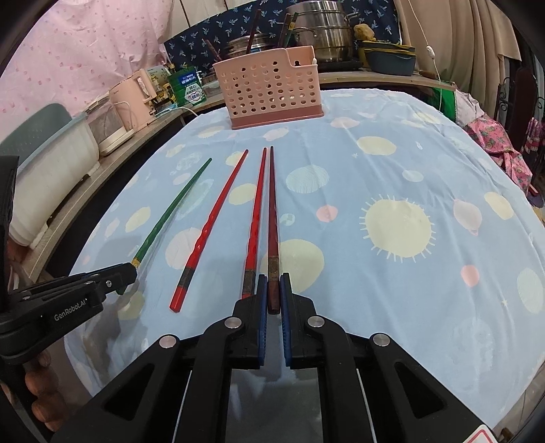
**Tell me how much more distant the point at (x=210, y=113) is than the point at (x=237, y=138). Report lengths in m.**
0.210 m farther.

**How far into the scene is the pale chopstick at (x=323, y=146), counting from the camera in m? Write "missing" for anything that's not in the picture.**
missing

**Locate a pink perforated utensil holder and estimate the distance from the camera (m). Write "missing" for anything that's not in the picture.**
(x=268, y=89), 0.316 m

**How far are the point at (x=175, y=249) and the tablecloth at (x=391, y=170) from each other in m? Write "missing" for anything that's not in the picture.**
Looks like 0.236 m.

**At which pixel can you see the pink kettle, and how far away, in m? Write "missing" for anything that's not in the picture.**
(x=133, y=102), 0.571 m

**Point to a dark brown chopstick, then give the depth in m. Write "missing" for anything that's not in the picture.**
(x=272, y=218), 0.183 m

